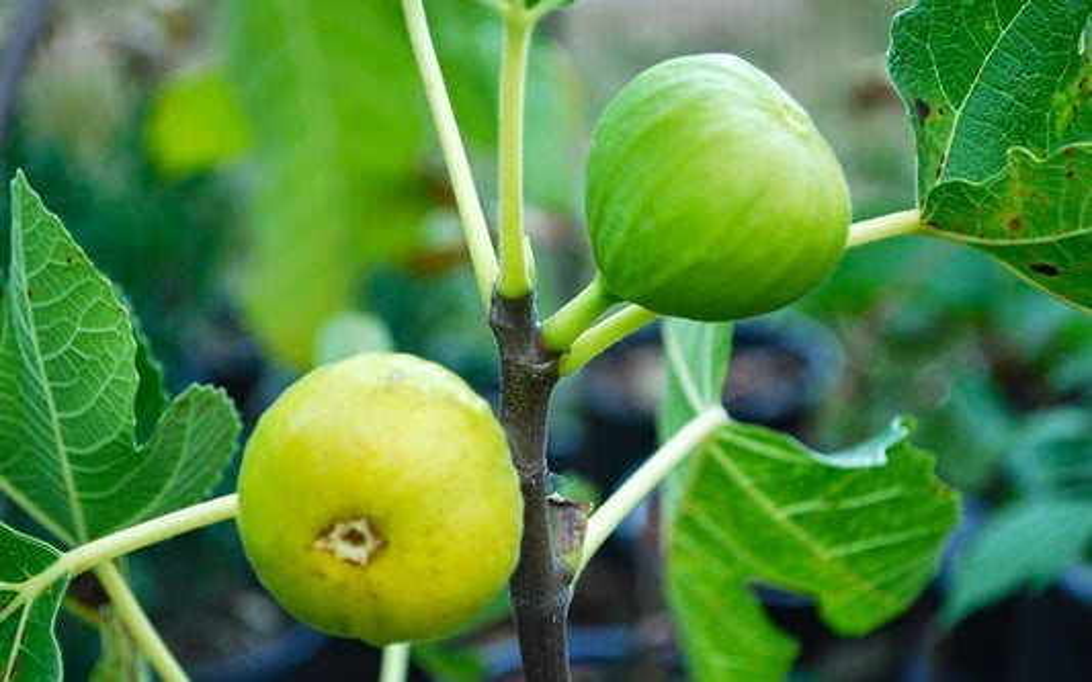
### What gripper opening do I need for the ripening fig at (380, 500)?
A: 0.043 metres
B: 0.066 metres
A

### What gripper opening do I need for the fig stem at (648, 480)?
0.005 metres

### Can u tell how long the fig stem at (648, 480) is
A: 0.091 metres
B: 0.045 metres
B

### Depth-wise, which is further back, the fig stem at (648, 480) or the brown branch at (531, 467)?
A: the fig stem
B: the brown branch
A

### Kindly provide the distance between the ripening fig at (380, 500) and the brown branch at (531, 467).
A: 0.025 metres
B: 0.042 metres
B

